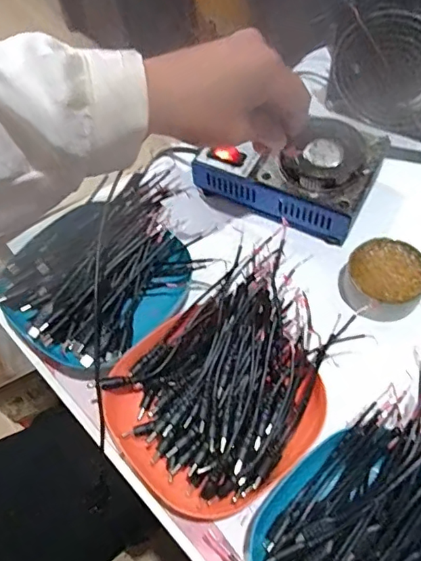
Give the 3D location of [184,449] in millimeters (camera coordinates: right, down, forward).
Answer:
(-17, 115, 341)

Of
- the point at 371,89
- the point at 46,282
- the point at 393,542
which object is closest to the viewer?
the point at 393,542

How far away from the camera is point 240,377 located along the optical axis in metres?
0.36

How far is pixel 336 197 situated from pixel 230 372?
17.5 cm

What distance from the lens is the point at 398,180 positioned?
1.595 ft

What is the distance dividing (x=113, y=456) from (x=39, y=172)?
0.664ft

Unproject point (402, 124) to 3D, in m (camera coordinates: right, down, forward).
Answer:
(0.188, -0.152, 0.513)

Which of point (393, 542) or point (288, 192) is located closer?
point (393, 542)

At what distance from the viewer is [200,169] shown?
46.4 centimetres

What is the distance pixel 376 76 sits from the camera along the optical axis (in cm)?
50.8

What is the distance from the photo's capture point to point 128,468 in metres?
0.36

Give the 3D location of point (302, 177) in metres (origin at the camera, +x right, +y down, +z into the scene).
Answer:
(0.077, -0.086, 0.437)

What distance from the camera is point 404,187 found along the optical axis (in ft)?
1.58

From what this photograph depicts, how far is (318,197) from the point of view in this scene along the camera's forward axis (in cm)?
42.9

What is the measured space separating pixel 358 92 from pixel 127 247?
0.933 ft

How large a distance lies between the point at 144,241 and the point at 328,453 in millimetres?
219

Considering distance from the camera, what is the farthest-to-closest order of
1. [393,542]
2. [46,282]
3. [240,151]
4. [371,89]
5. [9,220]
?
[371,89] → [240,151] → [46,282] → [9,220] → [393,542]

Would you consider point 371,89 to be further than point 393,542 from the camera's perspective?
Yes

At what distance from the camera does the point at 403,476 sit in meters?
0.31

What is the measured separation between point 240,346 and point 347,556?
0.494 ft

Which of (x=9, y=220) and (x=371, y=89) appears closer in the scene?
(x=9, y=220)

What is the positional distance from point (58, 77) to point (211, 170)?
0.592 ft

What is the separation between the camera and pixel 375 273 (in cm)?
40.5
